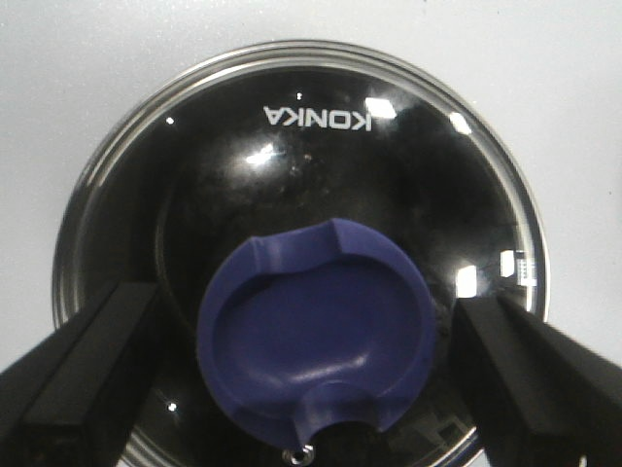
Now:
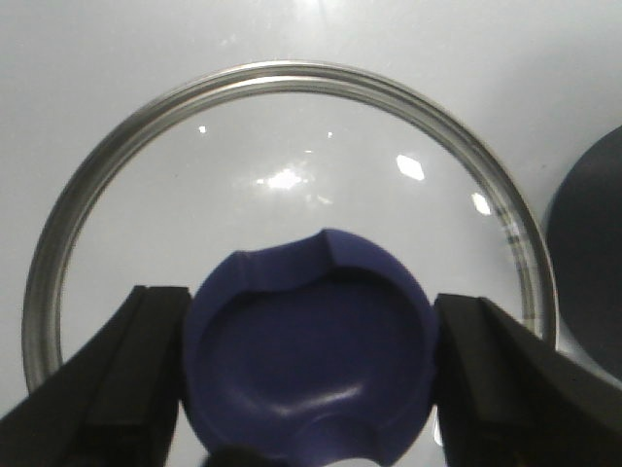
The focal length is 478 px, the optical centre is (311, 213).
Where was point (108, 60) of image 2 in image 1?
out of view
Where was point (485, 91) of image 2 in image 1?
[50, 123]
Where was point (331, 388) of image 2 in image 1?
moved
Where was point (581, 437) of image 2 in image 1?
on the gripper
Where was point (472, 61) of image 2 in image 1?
[27, 92]
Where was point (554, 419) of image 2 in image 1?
on the gripper
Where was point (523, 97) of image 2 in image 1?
[95, 120]
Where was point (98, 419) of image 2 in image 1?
on the gripper
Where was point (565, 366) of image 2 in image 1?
on the gripper
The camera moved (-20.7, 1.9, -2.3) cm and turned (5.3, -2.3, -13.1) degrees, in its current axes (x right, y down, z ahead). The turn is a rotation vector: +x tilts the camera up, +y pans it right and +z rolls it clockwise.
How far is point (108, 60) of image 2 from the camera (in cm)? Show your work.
In image 1: out of view, so can't triangulate
Depth ~ 27.1 cm
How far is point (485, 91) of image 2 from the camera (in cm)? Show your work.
In image 1: (50, 123)
Lens distortion: small
Corrected for the turn = (50, 123) rotated by (-5.3, 2.3, 13.1) degrees = (100, 117)
Shift in x = 100 - 485 = -385 px
Pixels from centre = 100 - 311 = -211 px
Depth = (focal length * move right - pixels from centre * move ahead) / shift = (478 * (-20.7) - (-211) * (-2.3)) / (-385) = (-9894.6 - 485.3) / (-385) = -10379.9 / (-385) = 27.0 cm
